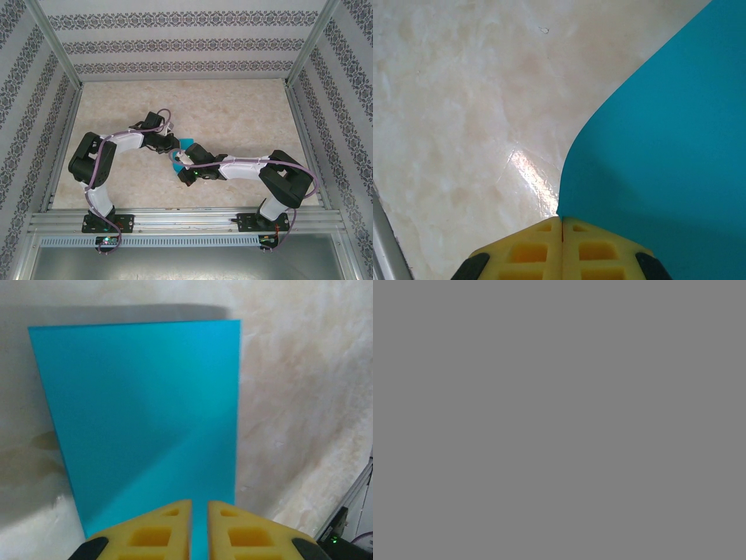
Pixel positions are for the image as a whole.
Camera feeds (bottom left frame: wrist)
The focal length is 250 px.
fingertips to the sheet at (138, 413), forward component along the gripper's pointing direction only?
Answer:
~0.021 metres
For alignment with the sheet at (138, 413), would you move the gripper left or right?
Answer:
left
